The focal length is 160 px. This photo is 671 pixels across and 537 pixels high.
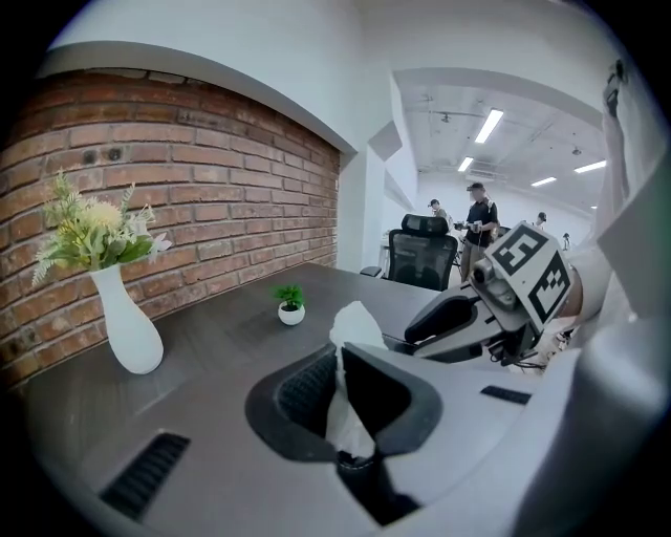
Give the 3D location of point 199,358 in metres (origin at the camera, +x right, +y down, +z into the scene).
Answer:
(-0.261, 0.172, 0.226)

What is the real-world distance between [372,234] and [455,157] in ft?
15.619

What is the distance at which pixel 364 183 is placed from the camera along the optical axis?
90.0cm

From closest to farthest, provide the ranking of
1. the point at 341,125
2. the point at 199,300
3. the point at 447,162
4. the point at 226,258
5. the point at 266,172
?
the point at 199,300, the point at 226,258, the point at 266,172, the point at 341,125, the point at 447,162

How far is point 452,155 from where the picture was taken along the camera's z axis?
317.8 centimetres

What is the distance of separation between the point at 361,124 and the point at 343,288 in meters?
1.011

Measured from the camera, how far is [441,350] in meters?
0.133

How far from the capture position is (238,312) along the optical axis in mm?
385

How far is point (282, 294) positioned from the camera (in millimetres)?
345

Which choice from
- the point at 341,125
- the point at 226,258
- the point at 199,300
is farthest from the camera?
the point at 341,125

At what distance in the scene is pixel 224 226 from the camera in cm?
44.3

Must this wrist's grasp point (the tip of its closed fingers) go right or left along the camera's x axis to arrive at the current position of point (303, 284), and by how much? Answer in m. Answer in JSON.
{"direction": "left", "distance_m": 0.123}

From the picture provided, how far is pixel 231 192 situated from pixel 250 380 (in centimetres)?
52.7

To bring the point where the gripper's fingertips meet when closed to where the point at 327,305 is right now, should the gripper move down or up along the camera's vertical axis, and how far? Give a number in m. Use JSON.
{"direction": "down", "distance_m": 0.052}

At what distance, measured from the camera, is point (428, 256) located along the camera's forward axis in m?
1.053

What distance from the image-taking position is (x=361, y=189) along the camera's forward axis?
91.9 cm

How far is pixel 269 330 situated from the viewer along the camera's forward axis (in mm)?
331

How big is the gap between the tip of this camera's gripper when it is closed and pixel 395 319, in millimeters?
328

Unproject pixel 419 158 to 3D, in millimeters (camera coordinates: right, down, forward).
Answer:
(2526, -3293, 3798)

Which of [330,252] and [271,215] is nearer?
[271,215]

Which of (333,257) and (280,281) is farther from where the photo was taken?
(333,257)

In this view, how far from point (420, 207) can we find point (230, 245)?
4.984 metres

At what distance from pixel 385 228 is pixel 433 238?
1404 mm

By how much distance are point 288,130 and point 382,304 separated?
2.609 feet

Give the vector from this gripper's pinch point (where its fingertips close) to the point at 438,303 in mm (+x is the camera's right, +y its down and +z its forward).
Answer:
(131, -8, 76)

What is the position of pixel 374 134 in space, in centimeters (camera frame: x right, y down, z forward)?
(24.1, -81.4, 76.8)

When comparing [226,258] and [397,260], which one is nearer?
[226,258]
